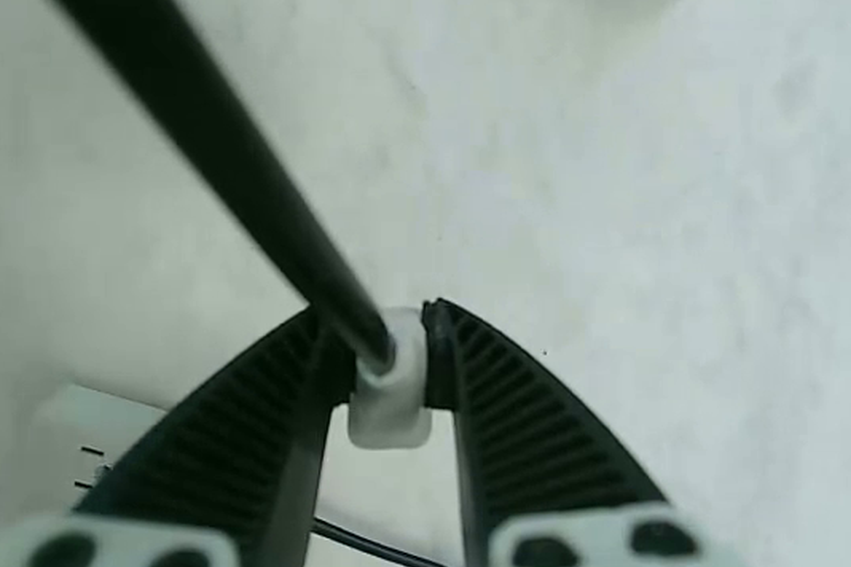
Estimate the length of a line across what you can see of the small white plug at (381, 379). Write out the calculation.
True size ≈ 1.2 cm
Opposite edges: (356, 379), (426, 379)
Size in the image = 426 - 356 = 70 px
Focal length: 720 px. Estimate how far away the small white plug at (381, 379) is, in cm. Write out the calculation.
Depth = focal length · true size / size in the image = 720 · 1.2 / 70 = 12.3 cm
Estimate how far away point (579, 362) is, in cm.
21.8
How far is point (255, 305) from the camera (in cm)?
21.8
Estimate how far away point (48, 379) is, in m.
0.23
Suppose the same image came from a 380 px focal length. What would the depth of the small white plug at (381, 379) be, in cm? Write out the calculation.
Depth = focal length · true size / size in the image = 380 · 1.2 / 70 = 6.5 cm
